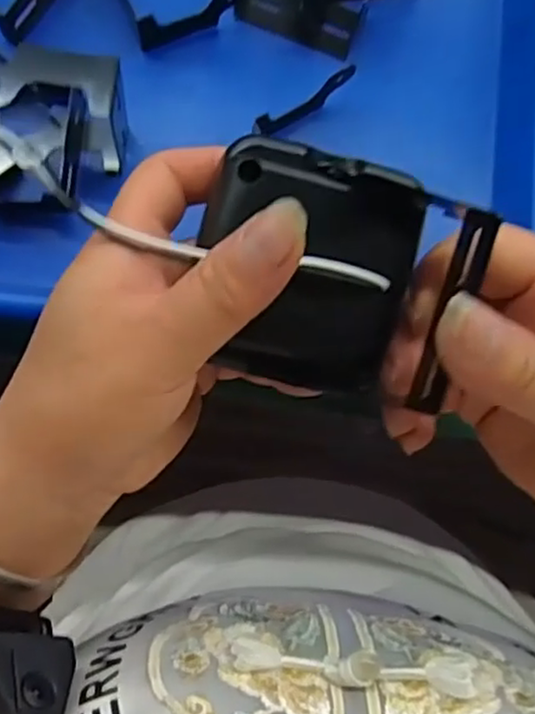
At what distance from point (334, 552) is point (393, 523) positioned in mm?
95

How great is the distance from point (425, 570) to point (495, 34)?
26.9cm

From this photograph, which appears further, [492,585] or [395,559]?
[492,585]

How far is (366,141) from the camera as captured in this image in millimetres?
349

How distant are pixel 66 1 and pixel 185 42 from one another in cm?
6.2

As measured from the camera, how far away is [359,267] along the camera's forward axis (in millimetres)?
204

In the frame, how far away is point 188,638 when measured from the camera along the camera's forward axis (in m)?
0.236

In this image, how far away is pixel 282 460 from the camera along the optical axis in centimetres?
54.0

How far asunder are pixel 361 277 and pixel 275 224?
0.128ft

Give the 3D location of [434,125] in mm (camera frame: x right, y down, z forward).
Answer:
(81, -114, 345)

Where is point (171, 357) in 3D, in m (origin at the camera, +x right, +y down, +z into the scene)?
(-0.027, 0.000, 0.187)

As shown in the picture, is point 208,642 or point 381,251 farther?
point 208,642

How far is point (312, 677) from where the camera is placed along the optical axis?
9.06 inches

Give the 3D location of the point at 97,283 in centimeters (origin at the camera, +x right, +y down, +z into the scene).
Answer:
(-4.9, -2.1, 19.2)

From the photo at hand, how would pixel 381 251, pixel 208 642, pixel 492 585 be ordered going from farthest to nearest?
1. pixel 492 585
2. pixel 208 642
3. pixel 381 251

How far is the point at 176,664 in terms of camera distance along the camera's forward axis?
0.223 m

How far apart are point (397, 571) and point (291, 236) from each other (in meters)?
0.229

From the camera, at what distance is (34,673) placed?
0.658 feet

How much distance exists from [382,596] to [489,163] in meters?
0.205

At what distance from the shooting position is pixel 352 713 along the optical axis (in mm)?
224

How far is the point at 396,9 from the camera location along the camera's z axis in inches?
13.82

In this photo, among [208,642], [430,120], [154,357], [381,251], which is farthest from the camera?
[430,120]

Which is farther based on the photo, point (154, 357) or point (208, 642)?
point (208, 642)
